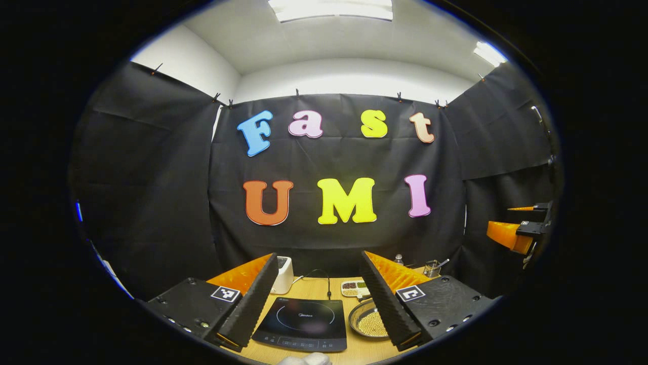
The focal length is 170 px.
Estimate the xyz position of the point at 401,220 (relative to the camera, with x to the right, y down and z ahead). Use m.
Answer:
(0.473, 0.244, 0.885)

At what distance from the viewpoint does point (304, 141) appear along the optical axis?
3.124 ft

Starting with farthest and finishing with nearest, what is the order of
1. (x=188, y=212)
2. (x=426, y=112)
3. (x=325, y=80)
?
(x=325, y=80), (x=426, y=112), (x=188, y=212)

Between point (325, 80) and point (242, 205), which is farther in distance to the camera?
point (325, 80)

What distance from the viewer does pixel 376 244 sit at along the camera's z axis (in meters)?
0.87

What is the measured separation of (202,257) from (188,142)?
82.8 centimetres

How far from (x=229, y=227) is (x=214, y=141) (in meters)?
0.71

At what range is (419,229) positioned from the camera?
2.844 ft

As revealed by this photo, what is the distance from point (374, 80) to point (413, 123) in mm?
581

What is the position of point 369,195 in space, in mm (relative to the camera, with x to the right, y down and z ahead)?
(269, 69, 921)

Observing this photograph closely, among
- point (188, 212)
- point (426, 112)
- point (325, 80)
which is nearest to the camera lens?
point (188, 212)

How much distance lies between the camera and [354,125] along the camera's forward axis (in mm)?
965

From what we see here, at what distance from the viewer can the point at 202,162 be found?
2.793ft

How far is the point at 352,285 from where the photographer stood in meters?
0.64

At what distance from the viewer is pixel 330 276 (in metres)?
0.83

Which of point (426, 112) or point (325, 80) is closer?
point (426, 112)

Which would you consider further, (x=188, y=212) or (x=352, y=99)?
(x=352, y=99)

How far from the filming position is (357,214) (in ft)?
2.96

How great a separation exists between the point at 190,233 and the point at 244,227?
14.51 inches

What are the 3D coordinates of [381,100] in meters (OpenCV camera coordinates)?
(0.423, -0.698, 0.979)

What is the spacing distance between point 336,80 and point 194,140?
4.337 ft

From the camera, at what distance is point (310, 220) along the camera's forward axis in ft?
2.93

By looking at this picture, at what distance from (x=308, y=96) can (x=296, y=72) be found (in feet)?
2.42
